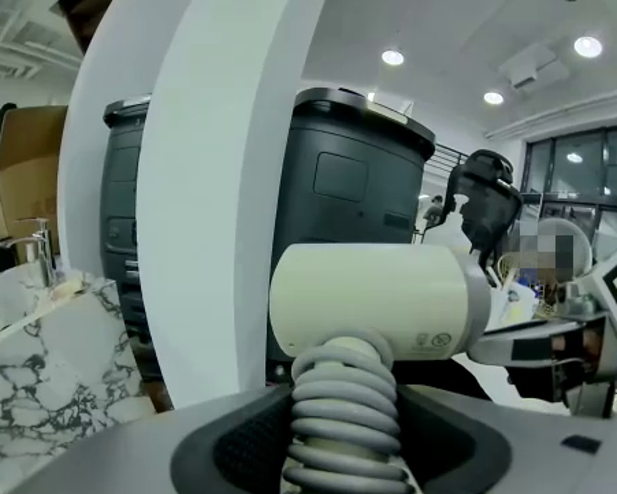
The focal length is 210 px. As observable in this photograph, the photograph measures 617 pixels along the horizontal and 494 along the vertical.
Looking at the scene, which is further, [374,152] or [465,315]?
[374,152]

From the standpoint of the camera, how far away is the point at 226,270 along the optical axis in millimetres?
343

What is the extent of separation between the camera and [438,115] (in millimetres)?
4897

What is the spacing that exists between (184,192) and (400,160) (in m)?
0.615

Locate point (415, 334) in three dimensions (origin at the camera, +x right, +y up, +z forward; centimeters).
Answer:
(5.1, -4.2, 8.5)

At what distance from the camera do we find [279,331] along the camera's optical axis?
10.1 cm

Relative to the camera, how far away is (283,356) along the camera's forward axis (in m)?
0.675

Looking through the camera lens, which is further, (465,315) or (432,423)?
(465,315)

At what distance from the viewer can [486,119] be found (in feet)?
14.559

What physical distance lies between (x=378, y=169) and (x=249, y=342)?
616 mm

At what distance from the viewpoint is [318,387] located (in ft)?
0.217

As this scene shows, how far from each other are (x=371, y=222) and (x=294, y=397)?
628 millimetres

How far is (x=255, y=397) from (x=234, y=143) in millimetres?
339

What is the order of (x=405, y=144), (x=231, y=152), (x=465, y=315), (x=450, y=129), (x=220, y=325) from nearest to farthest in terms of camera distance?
(x=465, y=315)
(x=231, y=152)
(x=220, y=325)
(x=405, y=144)
(x=450, y=129)

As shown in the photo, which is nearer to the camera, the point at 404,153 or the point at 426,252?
the point at 426,252

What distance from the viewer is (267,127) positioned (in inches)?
14.87

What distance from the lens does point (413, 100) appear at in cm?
492.1

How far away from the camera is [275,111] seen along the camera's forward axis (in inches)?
15.56

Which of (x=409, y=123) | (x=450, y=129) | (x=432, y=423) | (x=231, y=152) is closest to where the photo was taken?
(x=432, y=423)

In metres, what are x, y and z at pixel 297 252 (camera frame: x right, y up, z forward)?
(-0.006, -0.003, 0.109)

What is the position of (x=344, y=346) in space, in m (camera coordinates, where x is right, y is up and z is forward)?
(0.014, -0.042, 0.079)

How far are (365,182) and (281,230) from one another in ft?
0.974
